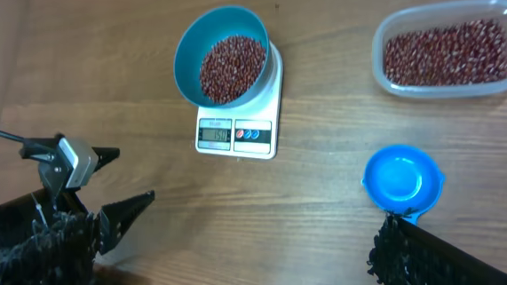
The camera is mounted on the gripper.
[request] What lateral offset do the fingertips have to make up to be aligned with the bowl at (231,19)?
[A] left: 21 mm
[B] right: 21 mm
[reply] A
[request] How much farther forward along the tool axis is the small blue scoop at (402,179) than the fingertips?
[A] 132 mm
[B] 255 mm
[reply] B
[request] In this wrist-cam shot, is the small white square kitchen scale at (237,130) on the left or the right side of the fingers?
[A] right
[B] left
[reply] B
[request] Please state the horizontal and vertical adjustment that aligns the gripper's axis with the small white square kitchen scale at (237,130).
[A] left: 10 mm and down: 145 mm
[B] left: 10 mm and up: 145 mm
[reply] A
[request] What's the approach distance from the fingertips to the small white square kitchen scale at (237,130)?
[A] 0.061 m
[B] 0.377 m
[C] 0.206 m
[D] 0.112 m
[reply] B
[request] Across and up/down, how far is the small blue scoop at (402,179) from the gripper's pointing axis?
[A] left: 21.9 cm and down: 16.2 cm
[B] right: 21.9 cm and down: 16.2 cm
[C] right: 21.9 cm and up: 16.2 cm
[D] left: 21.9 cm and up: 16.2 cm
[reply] B
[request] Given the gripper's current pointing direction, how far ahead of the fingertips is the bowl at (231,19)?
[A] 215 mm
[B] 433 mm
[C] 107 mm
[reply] B
